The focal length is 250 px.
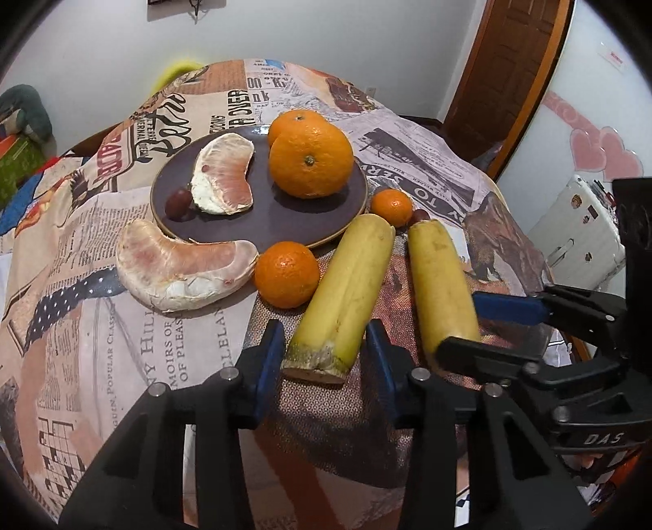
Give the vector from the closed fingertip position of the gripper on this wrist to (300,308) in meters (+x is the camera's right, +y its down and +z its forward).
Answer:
(-0.015, -0.009, 0.013)

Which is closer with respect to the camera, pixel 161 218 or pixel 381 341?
pixel 381 341

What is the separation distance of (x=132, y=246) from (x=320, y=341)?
131 mm

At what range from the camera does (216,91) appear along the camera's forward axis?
38.3 centimetres

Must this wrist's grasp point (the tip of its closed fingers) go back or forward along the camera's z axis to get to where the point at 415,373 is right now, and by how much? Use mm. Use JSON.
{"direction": "back", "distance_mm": 55}

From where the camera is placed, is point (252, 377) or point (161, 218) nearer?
point (252, 377)

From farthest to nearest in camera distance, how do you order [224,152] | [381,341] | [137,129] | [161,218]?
1. [137,129]
2. [224,152]
3. [161,218]
4. [381,341]

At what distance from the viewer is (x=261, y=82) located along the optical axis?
1.427ft

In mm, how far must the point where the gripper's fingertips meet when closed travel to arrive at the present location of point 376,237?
61

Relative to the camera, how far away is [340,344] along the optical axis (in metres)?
0.105

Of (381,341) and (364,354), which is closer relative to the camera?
(381,341)

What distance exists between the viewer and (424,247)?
0.157 m

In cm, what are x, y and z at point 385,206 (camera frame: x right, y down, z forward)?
(4.5, -4.3, 18.4)

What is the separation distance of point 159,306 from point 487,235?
295 millimetres

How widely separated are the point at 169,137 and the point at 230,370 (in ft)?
1.139

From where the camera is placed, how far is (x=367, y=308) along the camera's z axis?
4.89 inches

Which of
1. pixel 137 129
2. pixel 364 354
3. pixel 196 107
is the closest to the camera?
pixel 364 354

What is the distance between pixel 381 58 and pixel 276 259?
1878mm

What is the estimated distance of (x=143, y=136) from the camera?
0.259 m

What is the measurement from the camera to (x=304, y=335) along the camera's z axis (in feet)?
0.354

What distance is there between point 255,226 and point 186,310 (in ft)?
0.268

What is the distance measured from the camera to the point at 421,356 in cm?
13.1

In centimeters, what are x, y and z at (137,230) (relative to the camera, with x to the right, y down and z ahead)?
(-12.6, -2.1, 13.0)

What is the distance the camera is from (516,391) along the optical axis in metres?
0.070

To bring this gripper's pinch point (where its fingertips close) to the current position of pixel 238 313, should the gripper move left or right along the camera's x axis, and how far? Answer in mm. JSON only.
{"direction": "left", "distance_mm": 50}

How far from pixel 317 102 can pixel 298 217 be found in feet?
0.996

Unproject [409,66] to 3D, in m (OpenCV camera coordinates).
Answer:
(0.626, -1.495, 1.393)
